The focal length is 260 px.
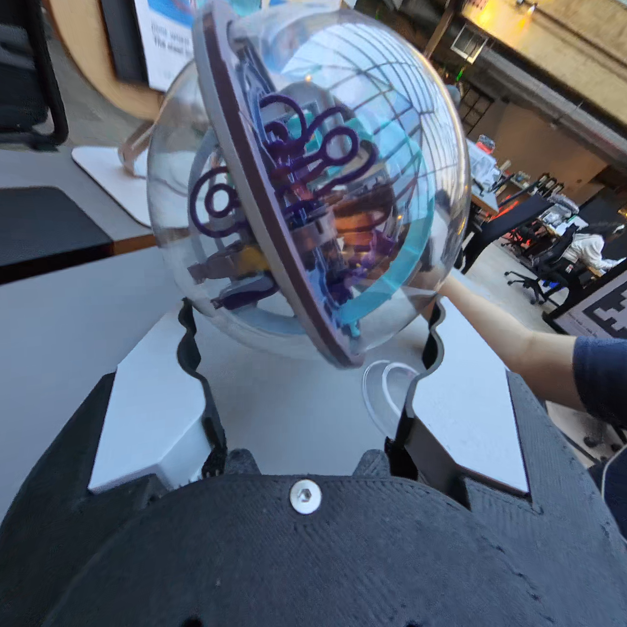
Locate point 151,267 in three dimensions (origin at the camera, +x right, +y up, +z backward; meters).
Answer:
(-0.171, 0.048, -0.277)

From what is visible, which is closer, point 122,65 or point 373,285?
point 373,285

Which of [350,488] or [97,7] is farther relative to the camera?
[97,7]

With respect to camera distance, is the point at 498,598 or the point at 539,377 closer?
the point at 498,598

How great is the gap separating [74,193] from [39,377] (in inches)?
8.72

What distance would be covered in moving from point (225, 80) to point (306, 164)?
1.11 inches

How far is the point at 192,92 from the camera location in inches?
3.39

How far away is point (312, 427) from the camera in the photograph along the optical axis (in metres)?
0.248

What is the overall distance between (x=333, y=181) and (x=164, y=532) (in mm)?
95

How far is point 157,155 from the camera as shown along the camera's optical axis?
0.313 feet

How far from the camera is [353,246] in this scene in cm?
9.1

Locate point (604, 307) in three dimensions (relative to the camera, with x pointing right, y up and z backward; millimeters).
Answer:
(864, 19, -780)

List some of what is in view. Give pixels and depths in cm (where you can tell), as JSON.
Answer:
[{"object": "grey table", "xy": [68, 322], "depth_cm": 20.8}, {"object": "black mat", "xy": [40, 224], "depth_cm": 24.9}, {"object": "maze ball", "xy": [339, 169], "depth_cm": 8.4}, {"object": "clear plastic stand ring", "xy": [383, 383]}]

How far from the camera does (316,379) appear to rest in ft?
0.937

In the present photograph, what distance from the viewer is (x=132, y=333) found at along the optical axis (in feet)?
0.741

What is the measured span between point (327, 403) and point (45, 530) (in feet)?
0.786

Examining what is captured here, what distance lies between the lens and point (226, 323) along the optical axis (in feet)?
0.366

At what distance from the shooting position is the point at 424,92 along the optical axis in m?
0.094
